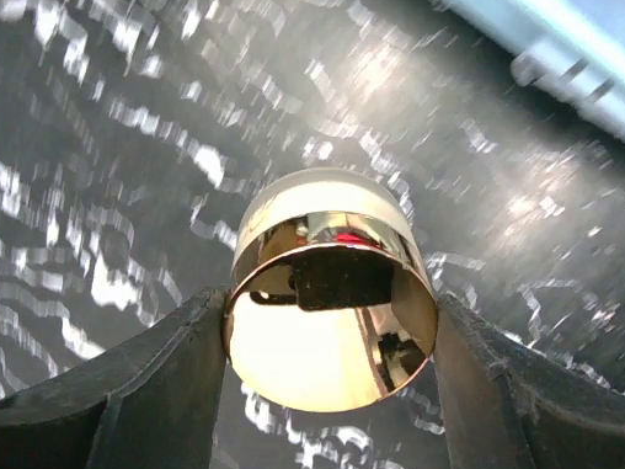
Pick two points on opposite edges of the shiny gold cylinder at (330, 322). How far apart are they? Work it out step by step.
Actual size: about 6.8 cm
Endpoints: (316, 412), (354, 173)
Size in the image = sqrt((354 - 316)^2 + (412 - 173)^2) = 242 px
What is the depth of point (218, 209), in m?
0.392
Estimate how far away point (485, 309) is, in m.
0.387
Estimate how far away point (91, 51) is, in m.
0.383
